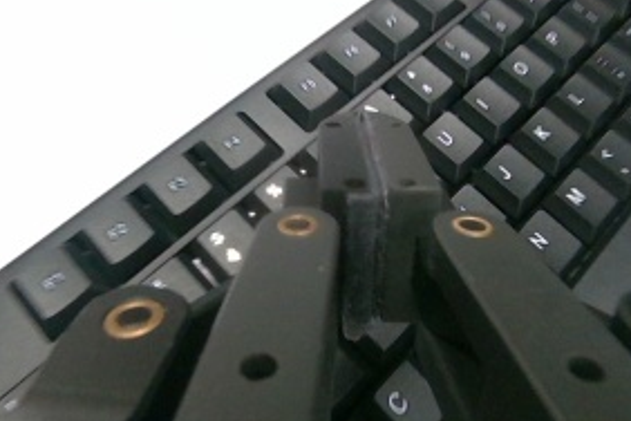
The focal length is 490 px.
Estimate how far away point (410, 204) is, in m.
0.084
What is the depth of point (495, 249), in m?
0.074
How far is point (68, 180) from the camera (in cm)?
15.0
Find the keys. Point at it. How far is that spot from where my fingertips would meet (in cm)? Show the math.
Where the fingertips would meet: pixel (346, 178), depth ≈ 10.8 cm
Keys: pixel (475, 88), depth ≈ 14.7 cm
Ahead = object depth - fingertip depth = 14.7 - 10.8 = 3.9 cm
Right of the fingertips ≈ 4.1 cm
Down from the fingertips ≈ -2.9 cm
Distance = sqrt(ahead^2 + right^2 + down^2) = sqrt(3.9^2 + 4.1^2 + (-2.9)^2) = 6.4 cm
